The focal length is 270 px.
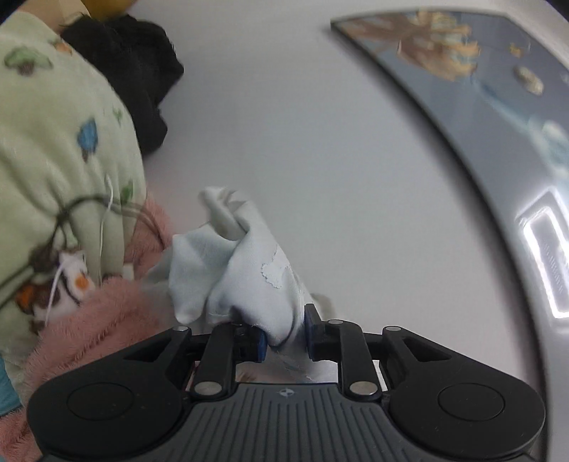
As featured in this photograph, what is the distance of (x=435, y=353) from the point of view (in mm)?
73

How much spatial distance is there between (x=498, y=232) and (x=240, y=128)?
2.068 feet

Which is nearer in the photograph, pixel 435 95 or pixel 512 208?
pixel 512 208

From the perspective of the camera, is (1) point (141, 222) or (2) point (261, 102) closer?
(1) point (141, 222)

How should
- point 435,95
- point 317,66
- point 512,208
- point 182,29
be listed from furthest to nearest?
point 182,29 → point 317,66 → point 435,95 → point 512,208

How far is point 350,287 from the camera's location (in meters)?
0.45

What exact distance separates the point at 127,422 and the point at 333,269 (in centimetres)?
44.0

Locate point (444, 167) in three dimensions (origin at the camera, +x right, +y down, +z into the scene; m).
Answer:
(0.323, -0.156, 0.455)

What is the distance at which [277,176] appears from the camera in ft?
1.77

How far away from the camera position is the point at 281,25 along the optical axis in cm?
69.6

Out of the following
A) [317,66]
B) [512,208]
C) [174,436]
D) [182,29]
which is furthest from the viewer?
[182,29]

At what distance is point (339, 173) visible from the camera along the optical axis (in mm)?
508

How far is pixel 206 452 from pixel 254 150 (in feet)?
1.95

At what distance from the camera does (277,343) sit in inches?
4.37

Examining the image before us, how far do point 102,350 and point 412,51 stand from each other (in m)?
0.89

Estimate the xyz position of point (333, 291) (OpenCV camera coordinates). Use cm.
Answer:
(8.2, 8.5, 45.3)

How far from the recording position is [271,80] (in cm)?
62.4

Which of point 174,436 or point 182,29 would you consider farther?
point 182,29

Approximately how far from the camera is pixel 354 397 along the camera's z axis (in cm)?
5.6

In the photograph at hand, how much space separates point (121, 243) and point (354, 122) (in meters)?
0.52

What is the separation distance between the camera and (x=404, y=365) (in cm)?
6.5

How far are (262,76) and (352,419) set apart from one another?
0.78 m

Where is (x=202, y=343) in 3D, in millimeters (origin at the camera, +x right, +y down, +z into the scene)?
(-30, 36, 86)
